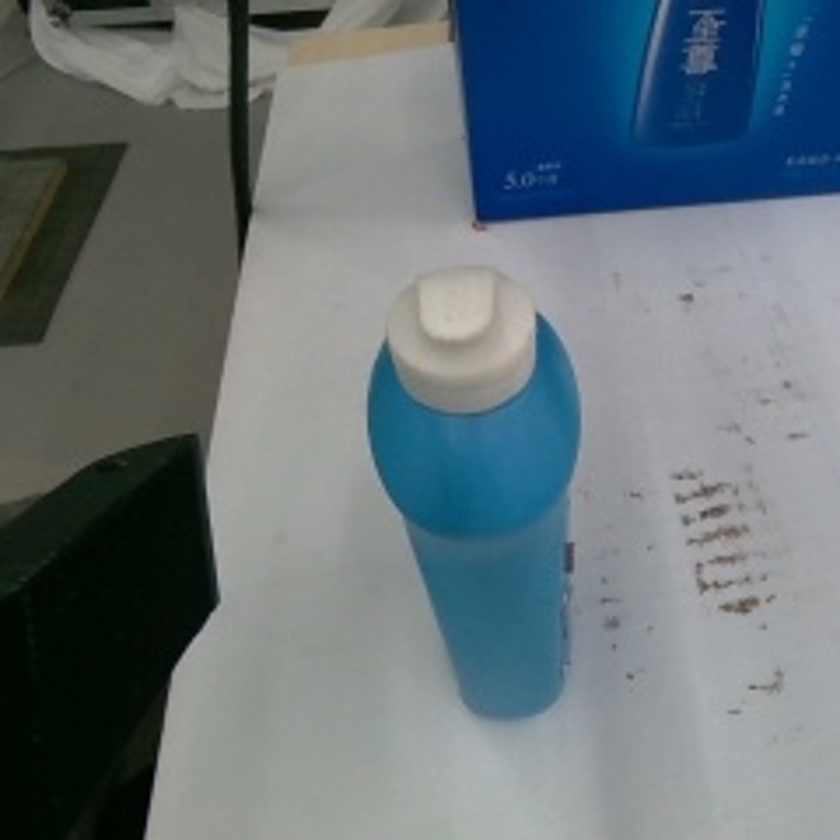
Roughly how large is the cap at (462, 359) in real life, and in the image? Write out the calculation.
Actual size ≈ 3.1 cm
Edge pixels: (462, 267), (462, 411)
Apparent size = 411 − 267 = 144 px
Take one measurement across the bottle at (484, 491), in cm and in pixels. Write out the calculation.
Actual size ≈ 4.1 cm
Edge pixels: (390, 491), (565, 491)
Apparent size = 565 − 390 = 175 px
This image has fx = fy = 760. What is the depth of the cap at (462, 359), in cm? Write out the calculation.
Depth = focal length × actual size / apparent size = 760 × 3.1 / 144 = 16.4 cm
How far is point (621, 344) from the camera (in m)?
0.407
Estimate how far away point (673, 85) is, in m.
0.406
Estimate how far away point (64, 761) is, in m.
0.064
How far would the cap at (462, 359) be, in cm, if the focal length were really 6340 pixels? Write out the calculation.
Depth = focal length × actual size / apparent size = 6340 × 3.1 / 144 = 136.5 cm
